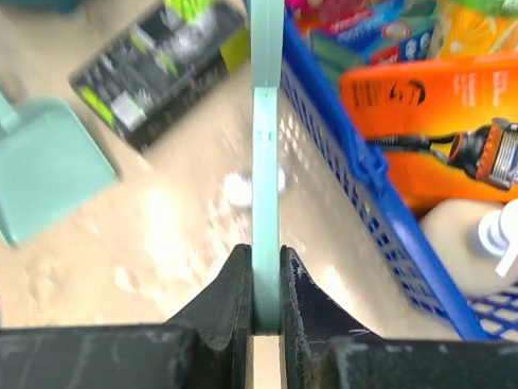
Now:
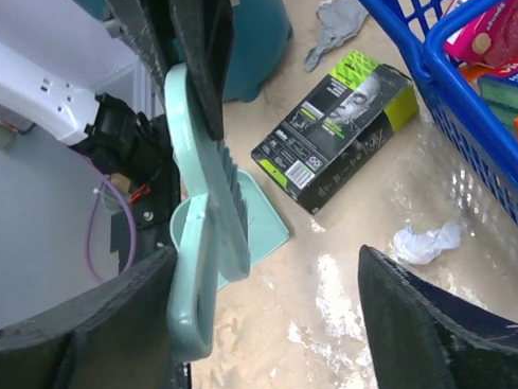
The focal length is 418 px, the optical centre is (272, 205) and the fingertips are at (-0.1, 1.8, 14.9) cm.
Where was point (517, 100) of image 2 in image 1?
[342, 58]
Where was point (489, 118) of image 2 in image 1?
[318, 77]
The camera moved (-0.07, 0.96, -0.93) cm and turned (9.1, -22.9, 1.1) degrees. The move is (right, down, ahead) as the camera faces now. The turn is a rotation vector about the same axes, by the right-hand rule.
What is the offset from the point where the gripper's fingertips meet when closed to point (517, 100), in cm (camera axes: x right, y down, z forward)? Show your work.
Same point in image 1: (342, 58)
Lens distortion: small
Corrected for the turn = (342, 58) rotated by (-9.1, 22.9, -1.1) degrees = (526, 110)
Parallax in y = 110 - 100 = 10 px
Pixels from centre = 110 - 205 = -95 px
Depth = (focal length * move down - pixels from centre * move ahead) / parallax = (418 * 0.96 - (-95) * (-0.93)) / 10 = (401.28 - 88.35) / 10 = 312.93 / 10 = 31.3 cm
Right of the camera: about 18.6 cm
Down from the camera: about -8.0 cm
From the fingertips = (right, down, depth) - fingertips = (18.6, -8.0, 31.3) - (-0.1, 1.8, 14.9) = (18.7, -9.8, 16.4) cm
Would the fingertips close on that exact spot? no
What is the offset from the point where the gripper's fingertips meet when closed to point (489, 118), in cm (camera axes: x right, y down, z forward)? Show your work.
Same point in image 1: (318, 77)
Lens distortion: small
Corrected for the turn = (318, 77) rotated by (-9.1, 22.9, -1.1) degrees = (498, 133)
Parallax in y = 133 - 118 = 15 px
Pixels from centre = 133 - 205 = -72 px
Depth = (focal length * move down - pixels from centre * move ahead) / parallax = (418 * 0.96 - (-72) * (-0.93)) / 15 = (401.28 - 66.96) / 15 = 334.32 / 15 = 22.3 cm
Right of the camera = (x - centre x) * depth / focal length = (489 - 272) * 22.3 / 418 = 11.6 cm
Down from the camera = (y - centre y) * depth / focal length = (118 - 205) * 22.3 / 418 = -4.6 cm
From the fingertips = (right, down, depth) - fingertips = (11.6, -4.6, 22.3) - (-0.1, 1.8, 14.9) = (11.7, -6.4, 7.4) cm
Would the fingertips close on that exact spot? no
